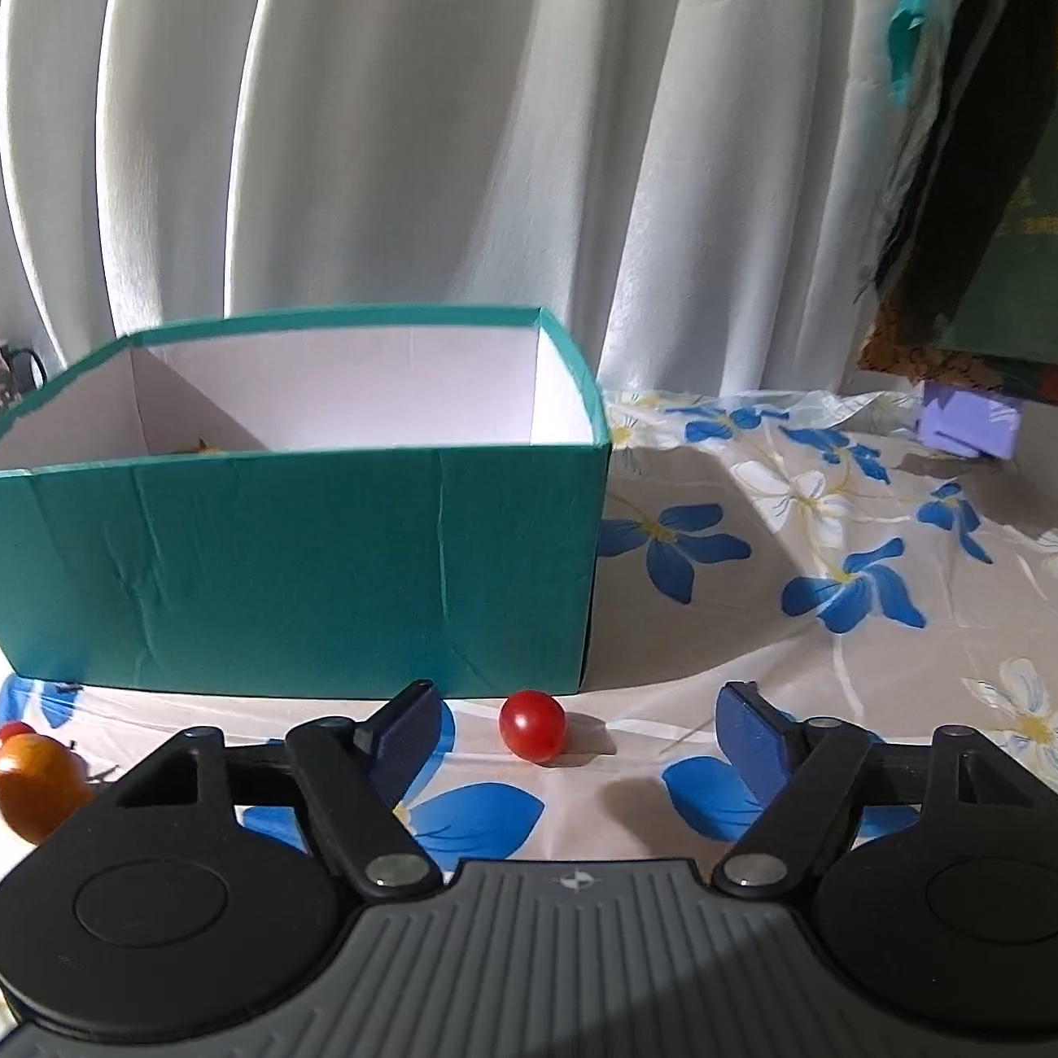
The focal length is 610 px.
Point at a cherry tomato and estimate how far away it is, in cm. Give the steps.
Position in the image: (534, 727)
Opposite edges: (502, 738), (566, 717)
Size in pixels = √((566 - 502)² + (738 - 717)²) = 67 px
True size ≈ 2.4 cm
Distance = focal length · true size / size in pixels = 610 · 2.4 / 67 = 21.9 cm
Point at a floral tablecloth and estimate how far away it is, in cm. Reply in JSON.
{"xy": [854, 587], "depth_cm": 29.6}
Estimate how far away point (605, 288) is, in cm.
49.7
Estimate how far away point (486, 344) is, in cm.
35.2
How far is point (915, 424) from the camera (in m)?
0.53
